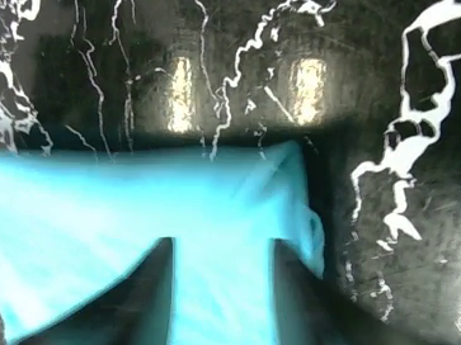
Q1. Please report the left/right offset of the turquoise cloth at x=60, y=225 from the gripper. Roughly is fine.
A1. 8 centimetres to the left

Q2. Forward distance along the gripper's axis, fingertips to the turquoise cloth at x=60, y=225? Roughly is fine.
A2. 6 centimetres

